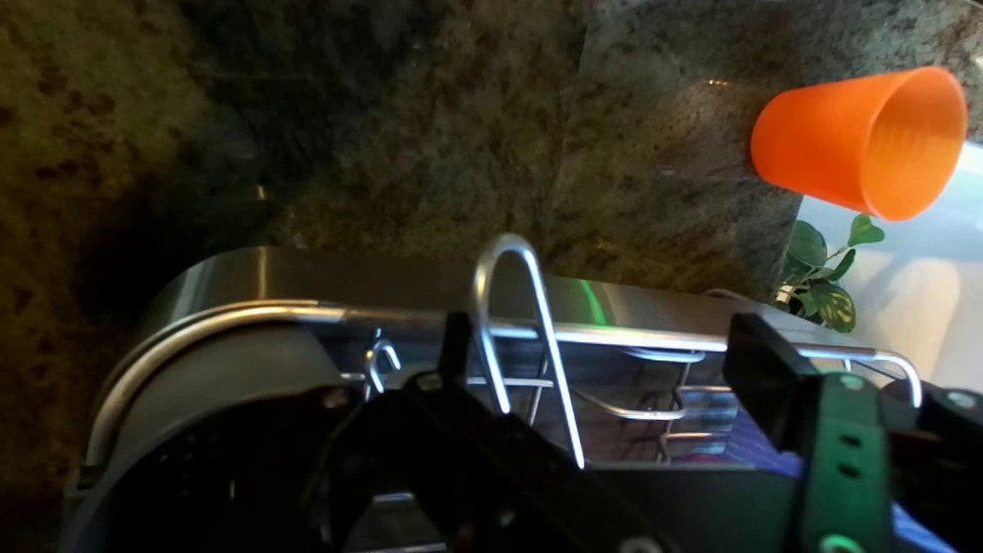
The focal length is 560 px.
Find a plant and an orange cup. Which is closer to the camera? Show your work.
Plant: pixel (810, 296), depth: about 53.4 cm
Orange cup: pixel (858, 139), depth: about 27.1 cm
Compare the depths: 27.1 < 53.4
Answer: orange cup
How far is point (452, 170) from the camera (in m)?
0.28
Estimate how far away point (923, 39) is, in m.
0.38
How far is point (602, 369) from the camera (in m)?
0.29
